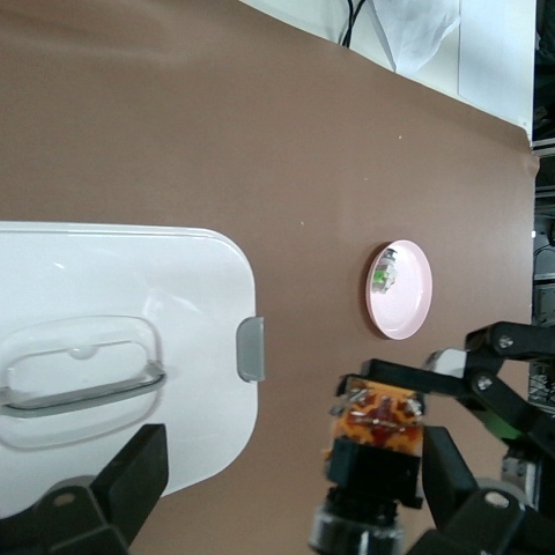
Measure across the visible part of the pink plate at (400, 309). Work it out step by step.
Real span ≈ 18.1 cm
Edges: (399, 241), (399, 339)
Span in pixels = 339 − 241 = 98 px
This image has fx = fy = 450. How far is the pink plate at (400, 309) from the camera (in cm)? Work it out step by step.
Depth = focal length × real span ÷ span in pixels = 450 × 18.1 ÷ 98 = 83.1 cm
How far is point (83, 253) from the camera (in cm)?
33.9
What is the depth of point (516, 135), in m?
1.131
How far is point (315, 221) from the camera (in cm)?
69.2
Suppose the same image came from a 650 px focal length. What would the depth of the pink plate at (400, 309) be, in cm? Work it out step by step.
Depth = focal length × real span ÷ span in pixels = 650 × 18.1 ÷ 98 = 120.1 cm
